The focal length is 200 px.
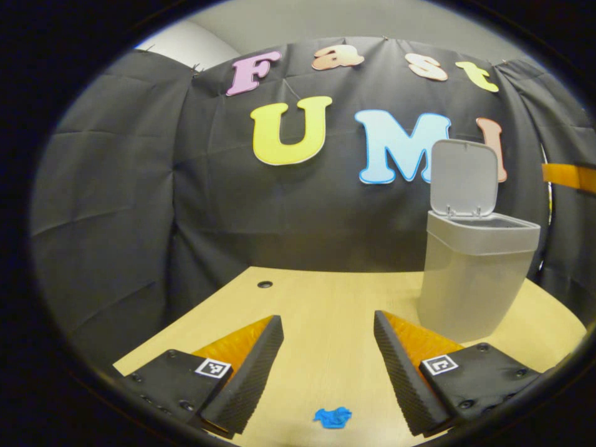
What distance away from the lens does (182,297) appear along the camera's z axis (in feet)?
2.99

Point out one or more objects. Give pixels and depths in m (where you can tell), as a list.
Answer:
- small blue scrap (332, 416)
- grey desktop bin (472, 286): 0.228 m
- wooden table (313, 299): 0.581 m

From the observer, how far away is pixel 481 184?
0.33 metres

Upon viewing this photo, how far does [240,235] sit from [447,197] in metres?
0.79

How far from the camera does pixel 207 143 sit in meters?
0.82

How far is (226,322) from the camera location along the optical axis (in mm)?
469

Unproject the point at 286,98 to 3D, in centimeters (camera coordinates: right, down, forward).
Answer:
(-7.2, -61.6, 70.8)

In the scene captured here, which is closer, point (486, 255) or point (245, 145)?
point (486, 255)

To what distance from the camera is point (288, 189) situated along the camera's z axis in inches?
30.03

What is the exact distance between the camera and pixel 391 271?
715 millimetres

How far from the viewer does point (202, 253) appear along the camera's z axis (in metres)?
0.92

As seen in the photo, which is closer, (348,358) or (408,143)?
(348,358)

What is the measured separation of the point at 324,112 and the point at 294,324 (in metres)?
0.83

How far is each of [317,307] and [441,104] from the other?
3.213 feet

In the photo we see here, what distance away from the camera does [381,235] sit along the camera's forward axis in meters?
0.70

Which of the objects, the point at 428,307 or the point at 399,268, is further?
the point at 399,268

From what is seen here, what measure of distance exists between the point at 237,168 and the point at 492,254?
0.90m

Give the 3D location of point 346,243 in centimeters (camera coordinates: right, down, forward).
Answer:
(18.6, 8.7, 74.1)
